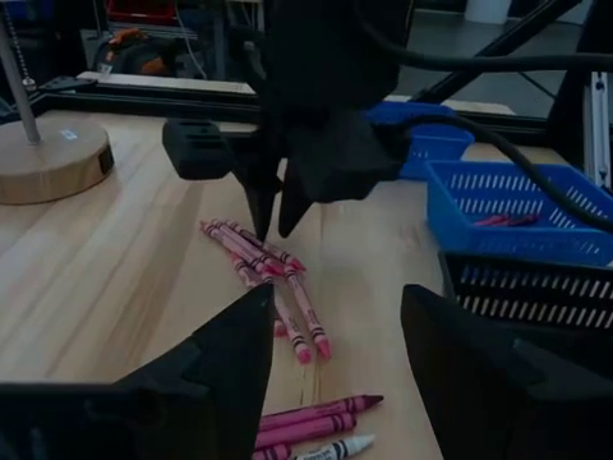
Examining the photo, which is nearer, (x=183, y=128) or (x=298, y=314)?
(x=183, y=128)

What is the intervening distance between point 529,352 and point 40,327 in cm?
29.8

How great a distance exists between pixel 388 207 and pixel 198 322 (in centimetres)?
23.0

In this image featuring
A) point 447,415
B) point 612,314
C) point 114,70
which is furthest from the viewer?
point 114,70

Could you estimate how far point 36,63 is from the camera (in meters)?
2.322

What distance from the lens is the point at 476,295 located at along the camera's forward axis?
0.292 metres

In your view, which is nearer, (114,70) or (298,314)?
(298,314)

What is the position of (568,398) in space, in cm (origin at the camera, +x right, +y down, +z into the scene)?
(3.3, 2.1, 5.2)

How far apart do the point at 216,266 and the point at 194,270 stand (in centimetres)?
1.7

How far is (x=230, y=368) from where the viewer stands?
0.064 metres

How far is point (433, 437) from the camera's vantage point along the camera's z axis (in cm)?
22.9

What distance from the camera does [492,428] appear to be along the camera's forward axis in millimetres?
66

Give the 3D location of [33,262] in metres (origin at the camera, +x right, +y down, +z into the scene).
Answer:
(-0.215, 0.026, 0.322)

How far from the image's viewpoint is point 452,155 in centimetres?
45.3

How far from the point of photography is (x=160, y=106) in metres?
0.580

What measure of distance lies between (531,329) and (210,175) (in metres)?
0.250

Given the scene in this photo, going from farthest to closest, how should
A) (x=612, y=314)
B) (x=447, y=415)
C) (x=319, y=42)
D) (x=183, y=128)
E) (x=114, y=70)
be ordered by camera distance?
(x=114, y=70) → (x=612, y=314) → (x=183, y=128) → (x=319, y=42) → (x=447, y=415)

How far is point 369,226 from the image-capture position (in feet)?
1.295

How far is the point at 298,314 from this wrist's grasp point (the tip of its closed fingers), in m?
0.193

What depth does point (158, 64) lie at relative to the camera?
2.065 m

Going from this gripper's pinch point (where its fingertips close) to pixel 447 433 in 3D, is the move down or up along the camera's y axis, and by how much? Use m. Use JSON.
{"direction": "down", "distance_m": 0.020}

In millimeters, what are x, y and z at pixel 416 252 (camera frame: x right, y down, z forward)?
(98, 20, 367)

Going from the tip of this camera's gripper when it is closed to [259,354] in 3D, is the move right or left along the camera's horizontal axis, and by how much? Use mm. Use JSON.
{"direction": "left", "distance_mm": 19}

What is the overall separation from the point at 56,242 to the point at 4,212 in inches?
3.02

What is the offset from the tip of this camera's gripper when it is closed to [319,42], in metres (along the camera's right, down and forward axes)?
(-0.004, -0.102, 0.072)

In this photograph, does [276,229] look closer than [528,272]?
No

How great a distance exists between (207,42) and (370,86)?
3.266 metres
